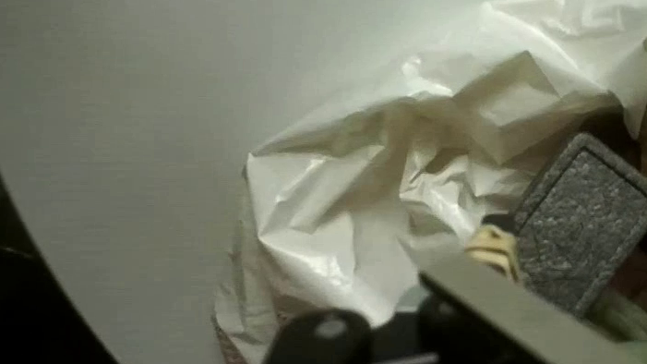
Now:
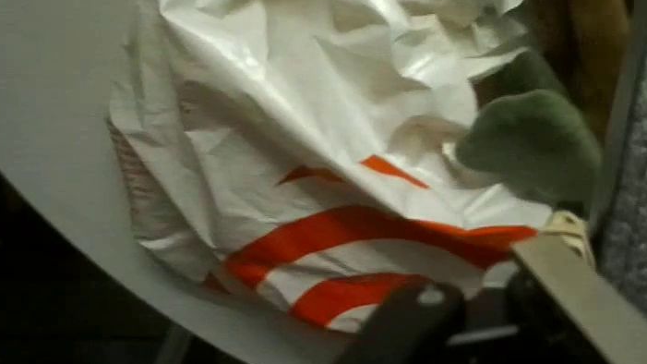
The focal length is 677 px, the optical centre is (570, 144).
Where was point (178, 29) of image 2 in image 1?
[273, 250]
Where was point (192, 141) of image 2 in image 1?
hidden
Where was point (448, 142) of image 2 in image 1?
hidden
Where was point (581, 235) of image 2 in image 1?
on the gripper
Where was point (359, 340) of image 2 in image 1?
on the gripper
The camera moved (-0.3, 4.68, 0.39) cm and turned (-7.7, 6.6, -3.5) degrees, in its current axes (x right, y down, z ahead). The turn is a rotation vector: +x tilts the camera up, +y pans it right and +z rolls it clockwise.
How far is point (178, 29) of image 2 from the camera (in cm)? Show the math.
Match in image 1: (273, 250)
Lens distortion: small
Corrected for the turn = (273, 250) rotated by (7.7, -6.6, 3.5) degrees = (175, 140)
Shift in y = 140 - 29 = 111 px
Pixels from centre = 140 - 144 = -4 px
Depth = (focal length * move down - pixels from centre * move ahead) / shift = (677 * 4.68 - (-4) * 0.39) / 111 = (3168.36 - (-1.56)) / 111 = 3169.92 / 111 = 28.6 cm
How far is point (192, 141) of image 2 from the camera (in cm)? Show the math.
Match in image 1: hidden, so can't triangulate
Depth by eye ~ 33.5 cm
